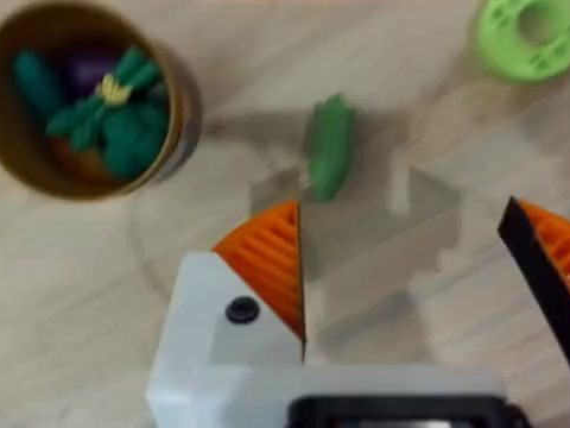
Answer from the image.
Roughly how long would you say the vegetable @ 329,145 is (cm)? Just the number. 9.2
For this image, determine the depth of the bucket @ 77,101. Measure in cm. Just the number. 35.9
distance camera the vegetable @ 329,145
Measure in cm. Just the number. 36.0
